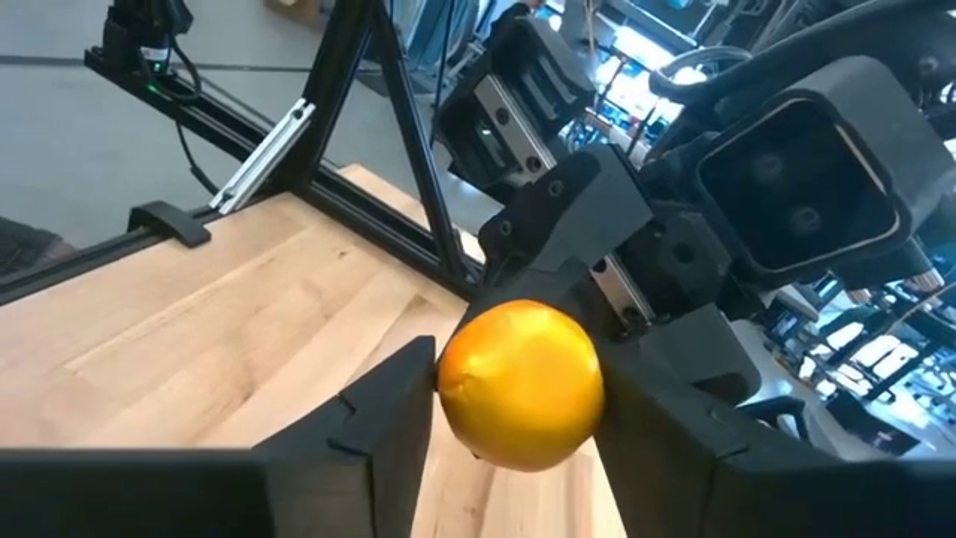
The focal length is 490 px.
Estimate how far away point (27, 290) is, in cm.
31.2
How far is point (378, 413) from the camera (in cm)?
6.9
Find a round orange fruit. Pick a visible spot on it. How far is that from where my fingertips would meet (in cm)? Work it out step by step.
Where the fingertips would meet: pixel (521, 354), depth ≈ 10.9 cm
Round orange fruit: pixel (519, 368), depth ≈ 9.1 cm
Ahead = object depth - fingertip depth = 9.1 - 10.9 = -1.8 cm
Right of the fingertips ≈ -0.2 cm
Down from the fingertips ≈ 0.0 cm
Total distance = √(ahead² + right² + down²) = √((-1.8)² + (-0.2)² + 0.0²) = 1.8 cm
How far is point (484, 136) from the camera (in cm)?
18.7
